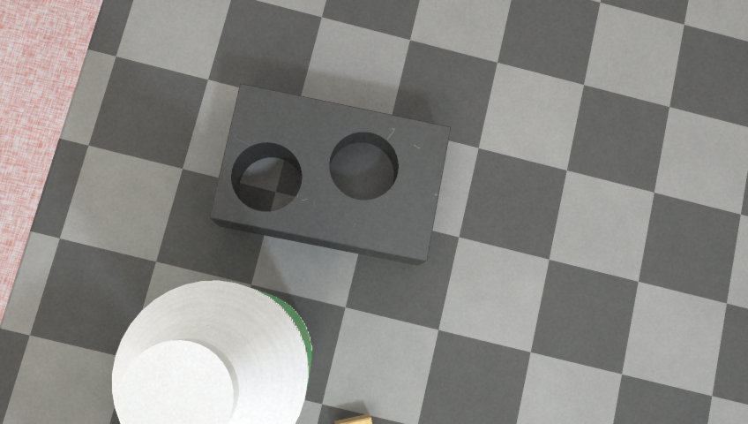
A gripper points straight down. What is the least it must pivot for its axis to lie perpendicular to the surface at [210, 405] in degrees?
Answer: 0
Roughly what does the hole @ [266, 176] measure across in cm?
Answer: 3.6
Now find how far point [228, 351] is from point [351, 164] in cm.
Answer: 19.0
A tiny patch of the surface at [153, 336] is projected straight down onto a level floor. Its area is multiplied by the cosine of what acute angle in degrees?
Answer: 62
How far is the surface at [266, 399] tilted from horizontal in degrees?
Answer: 63
